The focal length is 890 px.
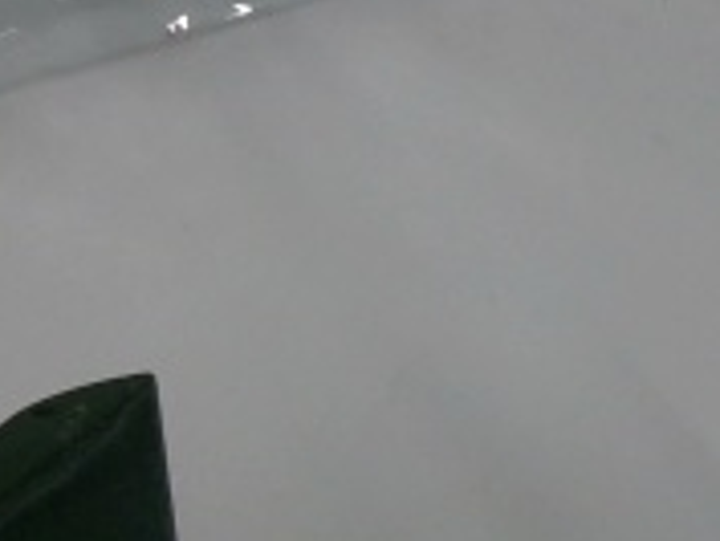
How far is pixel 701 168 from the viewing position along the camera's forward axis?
11.47 inches

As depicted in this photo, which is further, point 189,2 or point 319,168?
point 189,2

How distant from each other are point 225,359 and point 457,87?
13.1cm

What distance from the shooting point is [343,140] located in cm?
29.3

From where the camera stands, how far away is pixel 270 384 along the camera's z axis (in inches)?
9.31

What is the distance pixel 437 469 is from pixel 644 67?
0.603ft

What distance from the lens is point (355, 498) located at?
21.7cm

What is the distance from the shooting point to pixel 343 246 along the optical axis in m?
0.266

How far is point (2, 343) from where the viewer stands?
9.57 inches

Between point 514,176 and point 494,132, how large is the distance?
2.1 centimetres

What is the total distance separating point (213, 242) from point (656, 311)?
0.428ft

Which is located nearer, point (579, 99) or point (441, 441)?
point (441, 441)

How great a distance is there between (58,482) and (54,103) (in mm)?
244

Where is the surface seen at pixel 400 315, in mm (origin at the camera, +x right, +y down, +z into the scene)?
(12, 13, 251)

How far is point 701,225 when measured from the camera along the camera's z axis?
0.275m

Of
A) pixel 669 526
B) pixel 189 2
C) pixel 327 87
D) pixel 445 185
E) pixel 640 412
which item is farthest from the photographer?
pixel 189 2

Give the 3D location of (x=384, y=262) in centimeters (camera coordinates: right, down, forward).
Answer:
(0.8, -0.2, 26.3)

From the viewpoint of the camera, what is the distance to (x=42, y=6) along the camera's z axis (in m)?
0.327

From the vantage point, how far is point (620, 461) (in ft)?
0.730

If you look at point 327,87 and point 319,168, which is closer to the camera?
point 319,168

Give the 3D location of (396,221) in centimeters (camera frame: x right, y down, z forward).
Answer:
(1.2, -1.4, 27.3)

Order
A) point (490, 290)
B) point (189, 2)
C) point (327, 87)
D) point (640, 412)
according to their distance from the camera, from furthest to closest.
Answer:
point (189, 2) → point (327, 87) → point (490, 290) → point (640, 412)

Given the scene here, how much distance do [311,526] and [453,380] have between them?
0.180 ft
